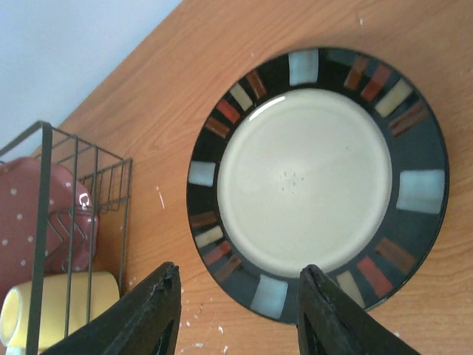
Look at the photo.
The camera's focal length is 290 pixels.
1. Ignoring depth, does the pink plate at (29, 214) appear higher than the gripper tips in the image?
Yes.
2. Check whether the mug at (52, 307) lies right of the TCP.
No
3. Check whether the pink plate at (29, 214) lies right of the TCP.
No
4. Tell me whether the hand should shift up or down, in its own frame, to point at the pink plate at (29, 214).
Go down.
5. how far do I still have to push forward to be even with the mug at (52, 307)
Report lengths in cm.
The mug at (52, 307): 13.2 cm.
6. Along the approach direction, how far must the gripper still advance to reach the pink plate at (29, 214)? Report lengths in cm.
Something like 22.6 cm.
